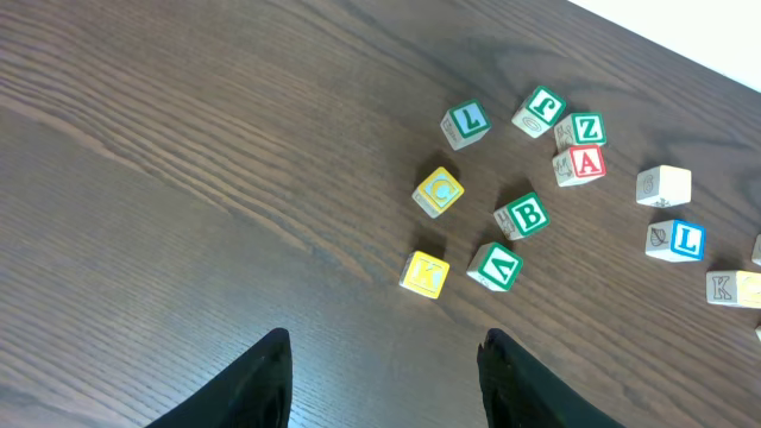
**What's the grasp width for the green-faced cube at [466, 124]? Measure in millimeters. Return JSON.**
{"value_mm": 39}

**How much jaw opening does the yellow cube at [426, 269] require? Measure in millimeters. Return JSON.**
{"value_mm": 32}

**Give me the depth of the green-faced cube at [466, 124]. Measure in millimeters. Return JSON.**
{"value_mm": 334}

